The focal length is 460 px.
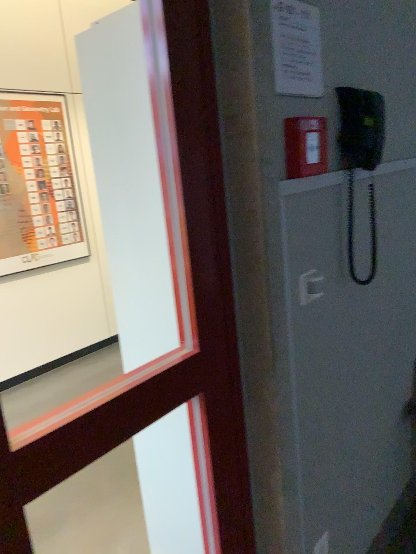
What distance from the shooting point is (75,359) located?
3.84 metres

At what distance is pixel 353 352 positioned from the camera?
1.53 meters

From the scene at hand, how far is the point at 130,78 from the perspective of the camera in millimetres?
1253

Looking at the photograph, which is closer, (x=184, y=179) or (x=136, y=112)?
(x=184, y=179)

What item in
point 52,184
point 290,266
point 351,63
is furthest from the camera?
point 52,184

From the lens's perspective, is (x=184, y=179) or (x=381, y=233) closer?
(x=184, y=179)

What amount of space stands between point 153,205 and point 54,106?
8.73 ft

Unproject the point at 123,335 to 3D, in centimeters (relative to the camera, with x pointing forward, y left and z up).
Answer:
(156, 28, -22)

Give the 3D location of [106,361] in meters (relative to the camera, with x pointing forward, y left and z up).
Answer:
(3.83, 0.84, -0.75)

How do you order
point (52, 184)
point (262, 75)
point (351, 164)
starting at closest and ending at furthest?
point (262, 75) → point (351, 164) → point (52, 184)

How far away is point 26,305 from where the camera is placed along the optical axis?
3539mm

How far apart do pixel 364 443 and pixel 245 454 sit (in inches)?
29.4

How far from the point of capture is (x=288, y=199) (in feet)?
3.53

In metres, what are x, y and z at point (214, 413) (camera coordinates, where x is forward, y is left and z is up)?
(1.02, -0.02, -0.32)

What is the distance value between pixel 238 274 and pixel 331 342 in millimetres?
466

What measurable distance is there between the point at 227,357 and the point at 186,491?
0.78 meters

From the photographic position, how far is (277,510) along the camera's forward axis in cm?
114

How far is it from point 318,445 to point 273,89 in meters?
0.99

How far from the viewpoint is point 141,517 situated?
2004 millimetres

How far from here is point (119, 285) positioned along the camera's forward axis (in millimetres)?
1514

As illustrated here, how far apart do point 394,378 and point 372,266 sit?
42 centimetres

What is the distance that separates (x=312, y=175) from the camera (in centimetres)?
110
